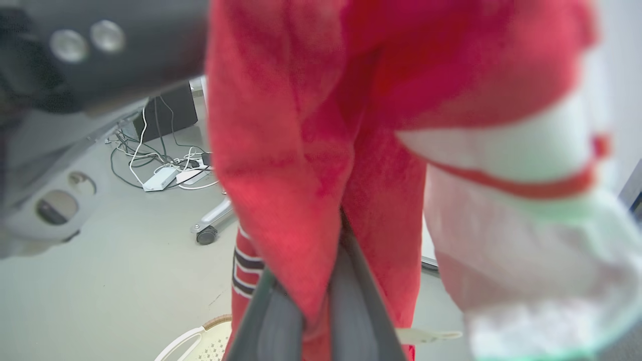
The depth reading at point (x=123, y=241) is thirty-two inches.
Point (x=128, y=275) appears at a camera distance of twenty-seven inches.
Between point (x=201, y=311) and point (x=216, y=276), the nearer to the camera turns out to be point (x=201, y=311).
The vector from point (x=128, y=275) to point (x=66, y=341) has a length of eight inches.
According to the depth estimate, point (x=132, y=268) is twenty-eight inches from the camera.
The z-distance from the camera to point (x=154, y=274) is twenty-eight inches.
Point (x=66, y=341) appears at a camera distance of twenty-one inches.
